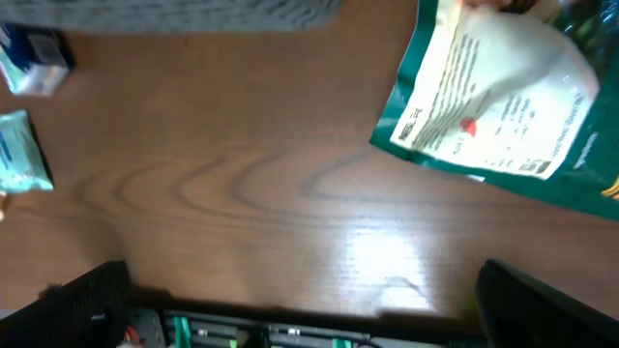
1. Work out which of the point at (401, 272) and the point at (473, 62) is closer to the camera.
the point at (473, 62)
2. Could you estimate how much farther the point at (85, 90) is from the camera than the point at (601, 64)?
approximately 27.2 cm
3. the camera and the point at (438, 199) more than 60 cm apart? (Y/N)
N
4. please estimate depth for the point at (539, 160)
approximately 20.2 cm
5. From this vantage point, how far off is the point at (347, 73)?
approximately 31.4 cm
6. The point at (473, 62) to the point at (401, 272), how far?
approximately 21.4 cm
